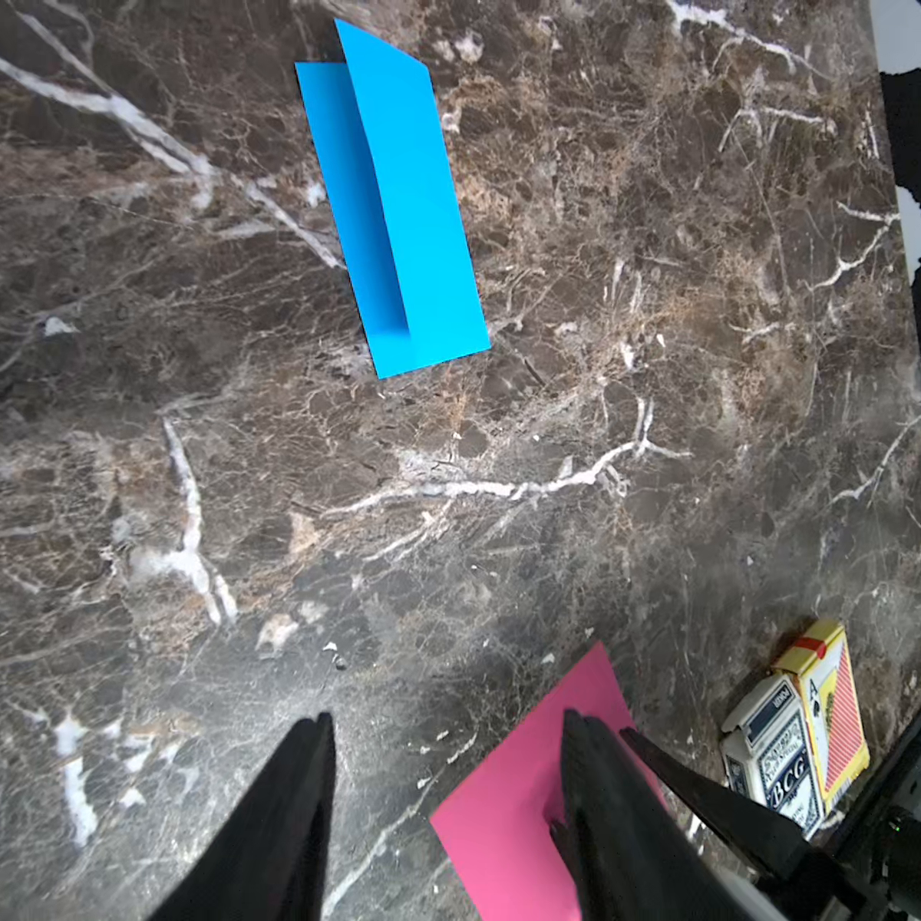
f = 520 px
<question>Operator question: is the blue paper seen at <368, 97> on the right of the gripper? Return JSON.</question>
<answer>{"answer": false}</answer>
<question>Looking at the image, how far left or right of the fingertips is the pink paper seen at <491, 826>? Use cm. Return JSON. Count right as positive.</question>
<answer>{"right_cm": 1.9}</answer>
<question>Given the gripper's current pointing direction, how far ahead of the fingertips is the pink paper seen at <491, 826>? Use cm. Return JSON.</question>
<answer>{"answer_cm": 7.5}</answer>
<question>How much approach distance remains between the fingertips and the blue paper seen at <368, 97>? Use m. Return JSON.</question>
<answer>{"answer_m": 0.173}</answer>
